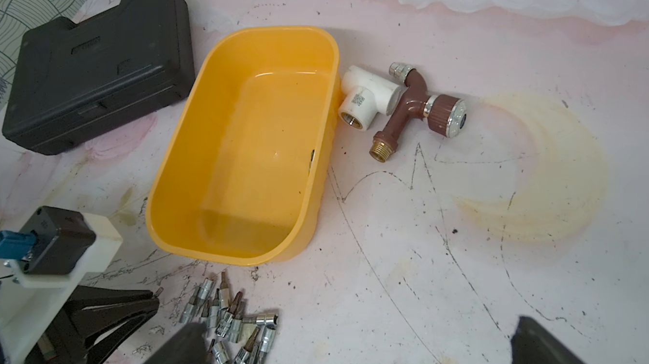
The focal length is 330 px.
If the robot was trying to centre the brown tap at (441,108), did its aim overshoot to the left? yes
Is the strip of image to the left of the brown tap at (441,108) narrower than the strip to its right? no
